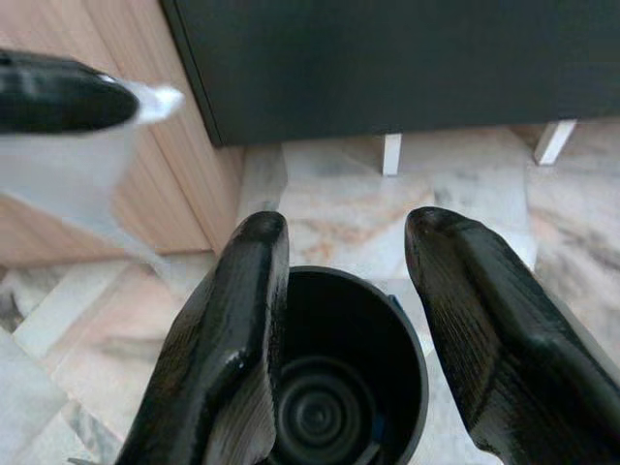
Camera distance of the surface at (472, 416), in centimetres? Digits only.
6.8
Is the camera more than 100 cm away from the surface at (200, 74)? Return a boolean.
False
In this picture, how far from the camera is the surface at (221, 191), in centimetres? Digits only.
83.9
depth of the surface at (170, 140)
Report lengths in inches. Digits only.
23.5
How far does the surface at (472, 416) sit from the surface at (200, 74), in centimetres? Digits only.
69.8
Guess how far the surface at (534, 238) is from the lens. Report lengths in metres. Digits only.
0.870
